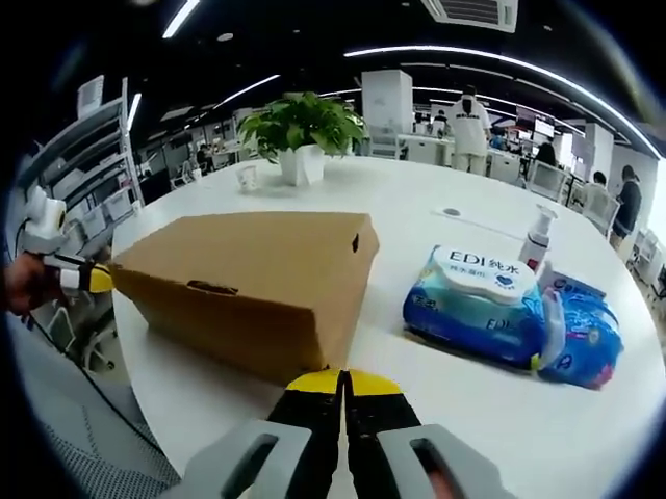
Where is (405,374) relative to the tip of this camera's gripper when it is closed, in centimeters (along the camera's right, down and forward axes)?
(4.1, 3.6, 4.2)

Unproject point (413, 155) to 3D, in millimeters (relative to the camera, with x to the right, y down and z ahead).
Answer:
(969, -1600, 2699)

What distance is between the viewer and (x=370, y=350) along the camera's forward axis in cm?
19.3

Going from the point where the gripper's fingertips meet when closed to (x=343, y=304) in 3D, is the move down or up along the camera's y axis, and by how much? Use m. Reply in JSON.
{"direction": "up", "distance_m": 0.033}

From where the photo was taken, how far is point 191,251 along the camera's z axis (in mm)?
157

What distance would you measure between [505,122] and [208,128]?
803.5 centimetres

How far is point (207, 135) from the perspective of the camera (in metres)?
4.431

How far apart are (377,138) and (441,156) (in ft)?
3.300

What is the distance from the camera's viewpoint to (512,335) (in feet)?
0.470

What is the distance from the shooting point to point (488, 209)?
46.3cm

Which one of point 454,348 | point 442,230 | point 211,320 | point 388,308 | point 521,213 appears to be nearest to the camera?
point 211,320

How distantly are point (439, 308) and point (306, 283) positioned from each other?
0.396ft

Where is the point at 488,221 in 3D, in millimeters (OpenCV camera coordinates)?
(317, -103, 403)

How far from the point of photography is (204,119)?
4108 mm

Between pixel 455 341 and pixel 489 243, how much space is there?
248 millimetres

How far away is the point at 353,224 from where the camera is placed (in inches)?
7.22

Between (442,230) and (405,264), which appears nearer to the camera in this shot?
(405,264)

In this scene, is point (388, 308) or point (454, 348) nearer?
point (454, 348)

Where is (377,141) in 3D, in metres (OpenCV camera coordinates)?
(0.490, -1.926, 2.914)

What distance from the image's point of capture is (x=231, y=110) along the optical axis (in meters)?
4.530

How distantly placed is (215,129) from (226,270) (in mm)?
6940

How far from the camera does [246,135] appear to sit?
0.528 meters

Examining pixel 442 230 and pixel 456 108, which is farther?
pixel 456 108

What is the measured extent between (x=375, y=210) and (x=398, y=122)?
5.083 meters

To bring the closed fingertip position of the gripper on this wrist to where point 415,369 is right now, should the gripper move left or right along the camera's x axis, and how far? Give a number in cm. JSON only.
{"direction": "right", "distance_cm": 5.1}

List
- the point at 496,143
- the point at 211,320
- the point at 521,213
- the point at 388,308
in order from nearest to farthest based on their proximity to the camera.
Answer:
the point at 211,320
the point at 388,308
the point at 521,213
the point at 496,143

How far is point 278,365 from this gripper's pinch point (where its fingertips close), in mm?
54
